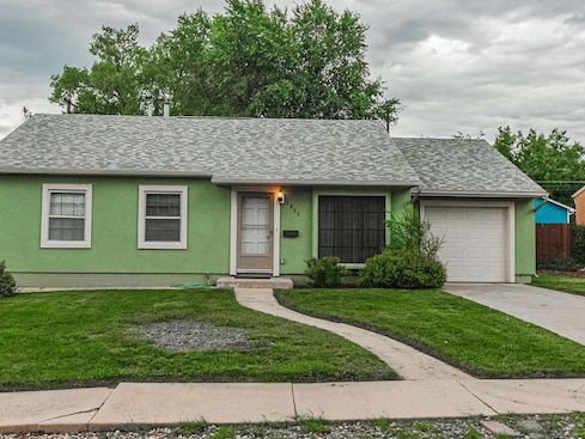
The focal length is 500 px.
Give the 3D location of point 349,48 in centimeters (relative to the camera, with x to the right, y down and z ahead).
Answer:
(299, -894, 2606)

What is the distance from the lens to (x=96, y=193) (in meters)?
11.7

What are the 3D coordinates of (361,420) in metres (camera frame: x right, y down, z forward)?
(0.55, 1.60, 4.05)

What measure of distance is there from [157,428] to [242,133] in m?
11.0

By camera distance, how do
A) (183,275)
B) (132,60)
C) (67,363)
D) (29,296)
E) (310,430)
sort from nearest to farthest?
(310,430)
(67,363)
(29,296)
(183,275)
(132,60)

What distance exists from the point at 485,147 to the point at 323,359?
11870 mm

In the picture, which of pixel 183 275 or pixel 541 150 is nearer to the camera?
pixel 183 275

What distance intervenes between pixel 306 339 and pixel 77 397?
2.87 metres

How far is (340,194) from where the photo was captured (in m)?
12.0

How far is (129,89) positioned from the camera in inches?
1204

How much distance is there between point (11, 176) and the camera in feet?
37.8

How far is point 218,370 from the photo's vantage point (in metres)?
5.18

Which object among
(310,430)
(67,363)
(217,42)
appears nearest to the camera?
(310,430)

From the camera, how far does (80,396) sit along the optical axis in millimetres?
4537

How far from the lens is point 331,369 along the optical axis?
5247 millimetres

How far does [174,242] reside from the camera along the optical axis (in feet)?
38.7

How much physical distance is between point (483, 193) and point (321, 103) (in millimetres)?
13920

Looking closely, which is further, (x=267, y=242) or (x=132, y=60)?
(x=132, y=60)

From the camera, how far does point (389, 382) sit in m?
5.03

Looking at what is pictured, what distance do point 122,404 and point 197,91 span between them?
984 inches

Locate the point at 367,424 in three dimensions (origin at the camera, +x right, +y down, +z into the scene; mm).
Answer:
(588, 1602, 3991)

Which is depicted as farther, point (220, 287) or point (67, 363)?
point (220, 287)

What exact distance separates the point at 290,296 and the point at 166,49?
2663 centimetres
